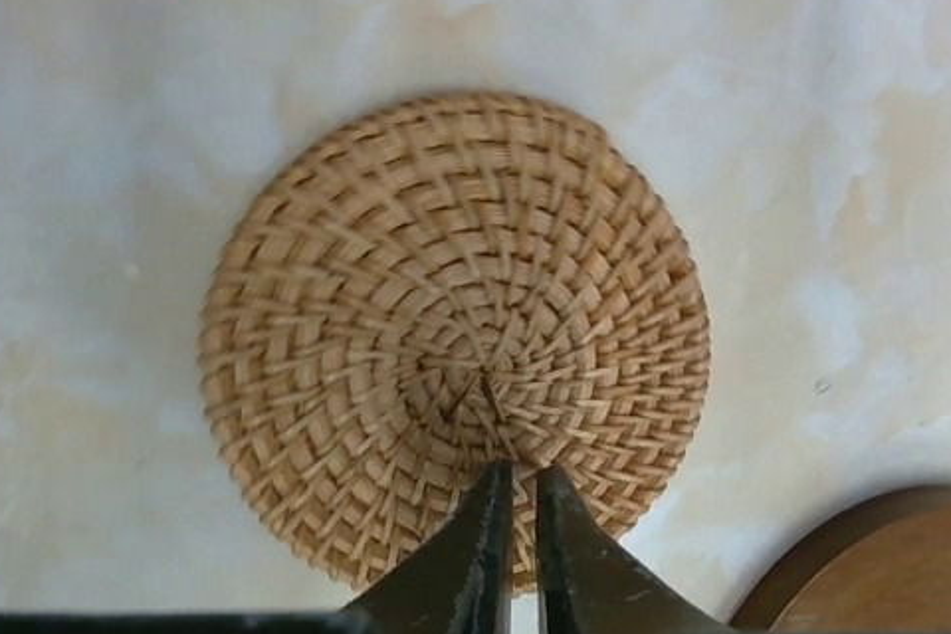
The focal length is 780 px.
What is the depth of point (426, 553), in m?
0.10
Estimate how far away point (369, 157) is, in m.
0.13
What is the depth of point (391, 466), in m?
0.15
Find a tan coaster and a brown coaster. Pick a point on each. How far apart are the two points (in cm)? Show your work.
Tan coaster: pixel (460, 286), depth ~ 14.2 cm
Brown coaster: pixel (928, 557), depth ~ 19.0 cm
Gap in the image plane ~ 12.7 cm
Depth gap = 19.0 - 14.2 = 4.8 cm
Straight-line distance = sqrt(gap in the image plane**2 + depth gap**2) = sqrt(12.7**2 + 4.8**2) = 13.6 cm
